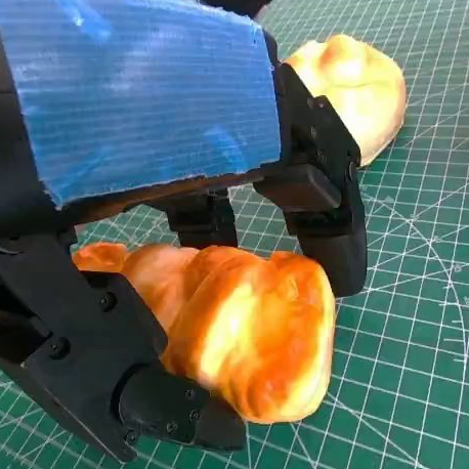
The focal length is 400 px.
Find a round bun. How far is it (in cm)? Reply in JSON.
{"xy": [357, 87], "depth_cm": 19.2}
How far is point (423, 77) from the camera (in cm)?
24.9
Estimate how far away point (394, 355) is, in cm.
14.5
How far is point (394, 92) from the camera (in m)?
0.198
